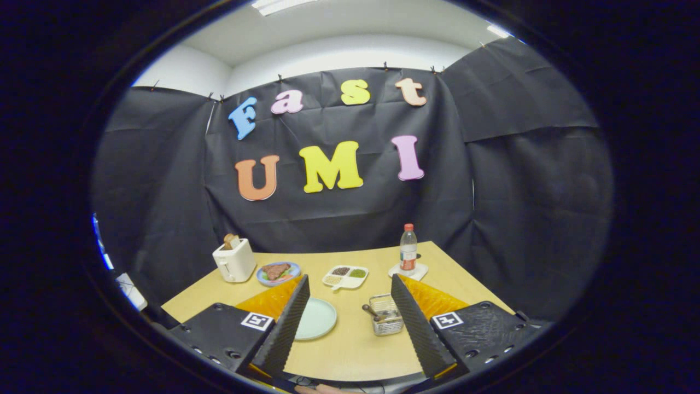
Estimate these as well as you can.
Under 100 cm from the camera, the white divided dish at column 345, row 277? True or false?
true
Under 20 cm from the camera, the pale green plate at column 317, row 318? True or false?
false
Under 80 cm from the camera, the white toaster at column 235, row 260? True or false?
true
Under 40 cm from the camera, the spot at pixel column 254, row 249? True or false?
false
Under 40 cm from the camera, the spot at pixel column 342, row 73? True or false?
false
